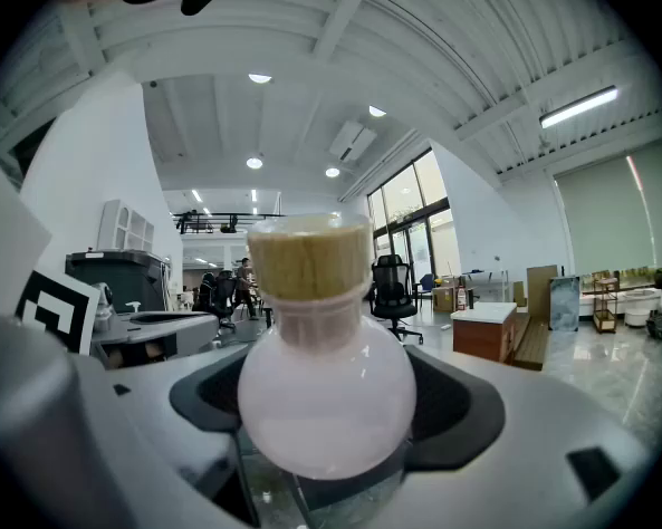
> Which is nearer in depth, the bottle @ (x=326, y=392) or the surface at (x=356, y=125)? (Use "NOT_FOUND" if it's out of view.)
the bottle @ (x=326, y=392)
